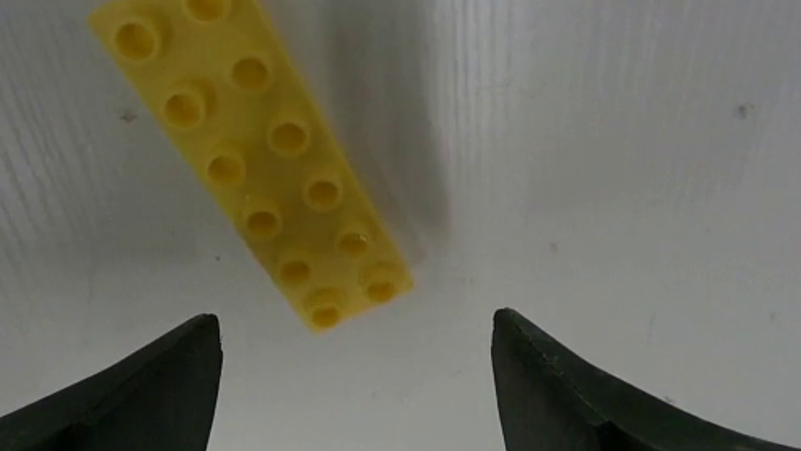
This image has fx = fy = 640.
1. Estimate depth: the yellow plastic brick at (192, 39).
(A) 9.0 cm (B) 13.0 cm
B
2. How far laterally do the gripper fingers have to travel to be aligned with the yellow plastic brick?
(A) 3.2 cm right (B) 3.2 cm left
B
